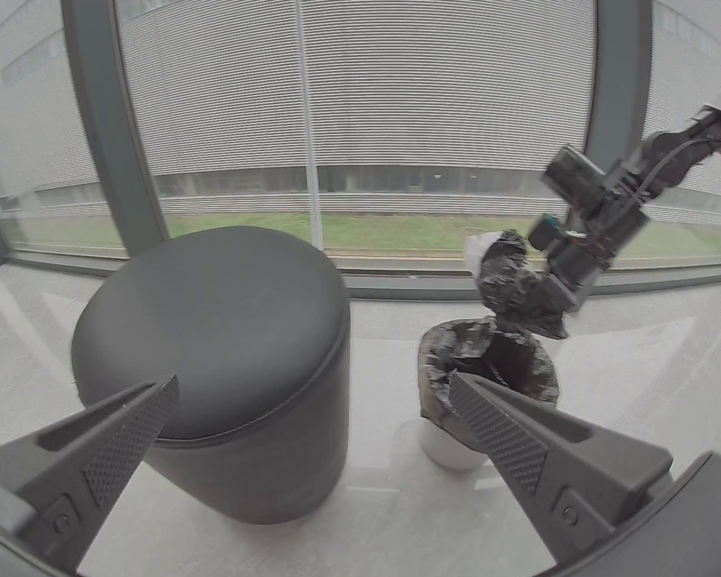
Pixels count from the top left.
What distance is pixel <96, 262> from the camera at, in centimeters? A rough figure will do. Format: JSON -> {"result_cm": 94}
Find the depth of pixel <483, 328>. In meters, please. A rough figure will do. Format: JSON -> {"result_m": 0.54}
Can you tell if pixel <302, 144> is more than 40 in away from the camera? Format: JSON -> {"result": false}
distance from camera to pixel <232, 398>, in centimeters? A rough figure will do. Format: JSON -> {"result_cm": 19}
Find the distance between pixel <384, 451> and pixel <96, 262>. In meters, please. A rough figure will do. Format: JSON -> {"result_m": 1.31}
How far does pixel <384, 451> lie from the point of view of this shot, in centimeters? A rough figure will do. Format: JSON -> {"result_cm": 58}
